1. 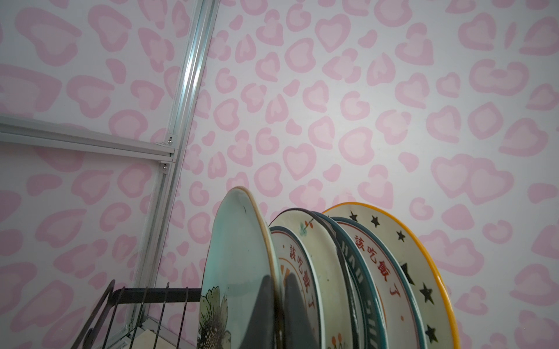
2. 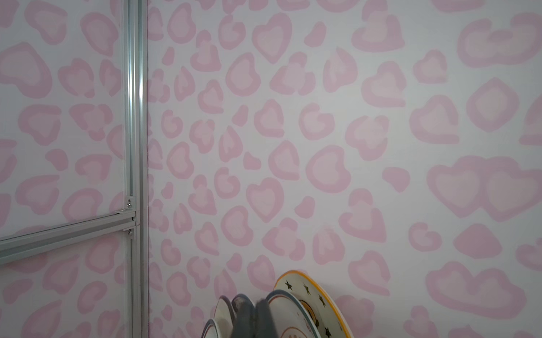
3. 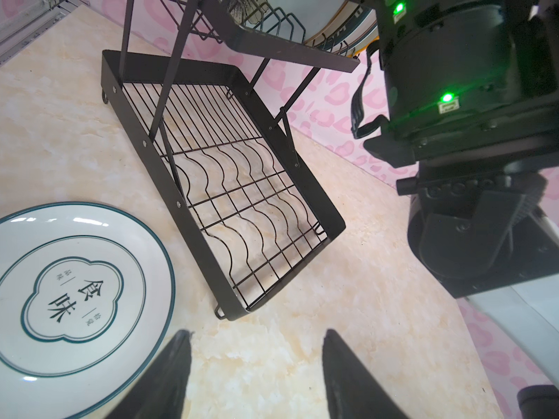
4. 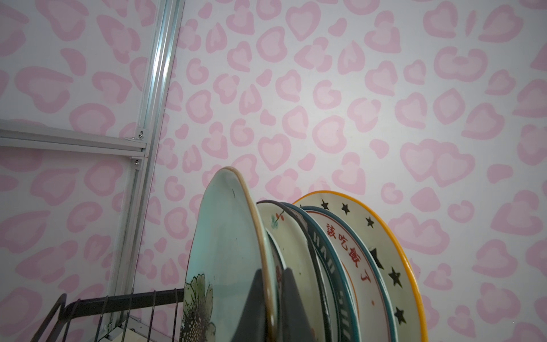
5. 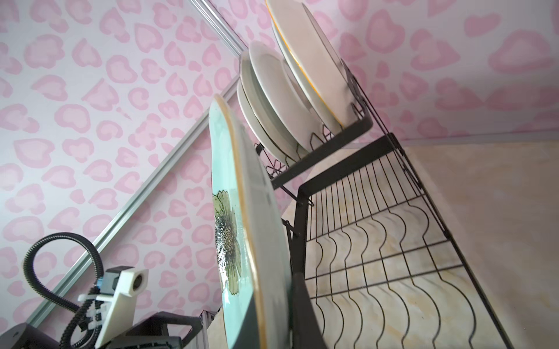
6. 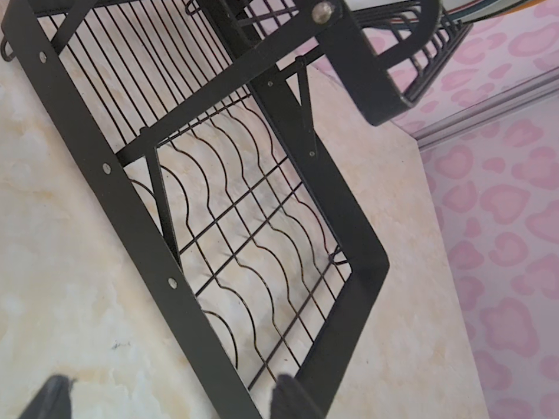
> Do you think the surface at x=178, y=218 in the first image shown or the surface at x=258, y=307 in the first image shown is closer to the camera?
The surface at x=258, y=307 in the first image shown is closer to the camera.
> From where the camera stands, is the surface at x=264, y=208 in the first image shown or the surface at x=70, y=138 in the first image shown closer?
Closer: the surface at x=70, y=138 in the first image shown
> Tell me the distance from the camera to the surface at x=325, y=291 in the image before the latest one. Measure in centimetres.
Estimated at 38.2 cm.
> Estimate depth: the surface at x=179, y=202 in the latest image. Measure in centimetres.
Looks like 38.9 cm.
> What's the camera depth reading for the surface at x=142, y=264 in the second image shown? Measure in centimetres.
Around 52.8 cm.
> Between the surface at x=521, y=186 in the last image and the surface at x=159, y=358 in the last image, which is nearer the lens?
The closer one is the surface at x=159, y=358 in the last image.
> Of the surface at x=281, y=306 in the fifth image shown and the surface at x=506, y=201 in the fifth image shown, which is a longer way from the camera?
The farther one is the surface at x=506, y=201 in the fifth image shown.
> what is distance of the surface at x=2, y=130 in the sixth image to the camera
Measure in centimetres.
Estimated at 27.0 cm.
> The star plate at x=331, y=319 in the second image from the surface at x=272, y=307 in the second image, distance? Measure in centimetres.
Estimated: 10.1 cm.
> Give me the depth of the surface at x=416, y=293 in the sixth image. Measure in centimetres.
Close to 72.6 cm.
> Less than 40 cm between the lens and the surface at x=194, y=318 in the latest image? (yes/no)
Yes.
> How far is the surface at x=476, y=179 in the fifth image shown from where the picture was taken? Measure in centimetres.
32.9 cm, roughly.
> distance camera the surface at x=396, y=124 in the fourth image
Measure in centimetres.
That's 37.0 cm.
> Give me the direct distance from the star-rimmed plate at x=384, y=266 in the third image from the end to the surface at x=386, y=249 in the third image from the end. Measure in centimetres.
Straight line: 1.7 cm.
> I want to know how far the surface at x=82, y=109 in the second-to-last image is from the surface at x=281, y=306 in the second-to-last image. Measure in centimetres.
~72.0 cm
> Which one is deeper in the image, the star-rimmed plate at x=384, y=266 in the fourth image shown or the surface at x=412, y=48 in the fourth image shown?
the surface at x=412, y=48 in the fourth image shown
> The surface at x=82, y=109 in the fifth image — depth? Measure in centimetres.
The surface at x=82, y=109 in the fifth image sits about 51.9 cm away.
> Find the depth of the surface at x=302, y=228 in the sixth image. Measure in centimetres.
54.7 cm.
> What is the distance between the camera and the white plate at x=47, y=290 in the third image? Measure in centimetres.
21.5 cm or so.
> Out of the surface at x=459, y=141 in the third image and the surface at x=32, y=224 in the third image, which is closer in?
Looks like the surface at x=459, y=141 in the third image.
